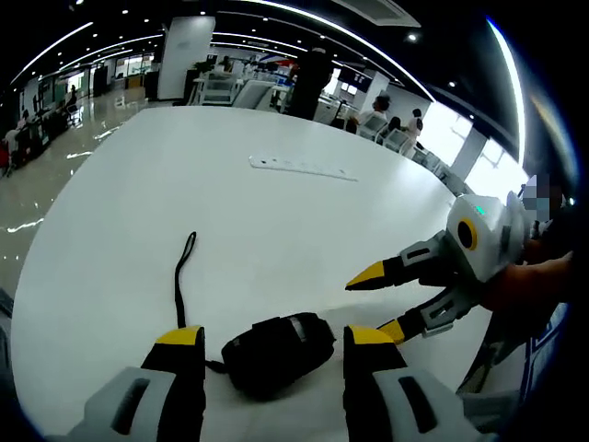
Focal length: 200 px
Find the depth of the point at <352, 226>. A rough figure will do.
Roughly 14 in.
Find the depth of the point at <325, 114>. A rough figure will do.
Roughly 113 in.
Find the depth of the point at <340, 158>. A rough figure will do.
Roughly 23 in.
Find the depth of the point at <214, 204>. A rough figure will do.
Roughly 12 in.
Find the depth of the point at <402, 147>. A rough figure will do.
Roughly 109 in.
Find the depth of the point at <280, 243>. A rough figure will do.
Roughly 11 in.
